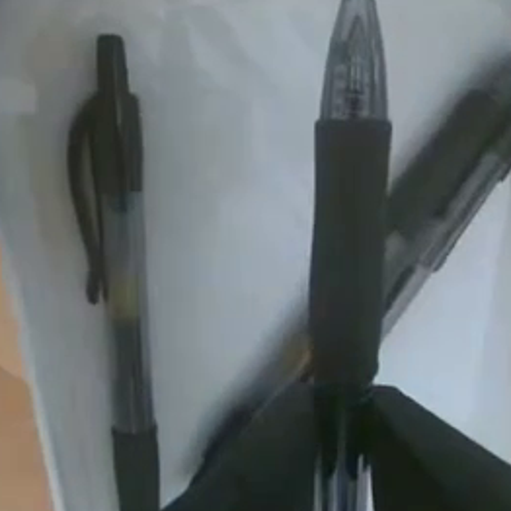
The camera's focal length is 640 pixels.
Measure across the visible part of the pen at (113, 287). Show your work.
Real size ~ 1.3 cm
Endpoints: (87, 289), (145, 286)
Apparent size = sqrt((145 - 87)**2 + (289 - 286)**2) = 58 px
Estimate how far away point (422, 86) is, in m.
0.155
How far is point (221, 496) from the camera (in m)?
0.068
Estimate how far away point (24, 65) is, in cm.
12.4
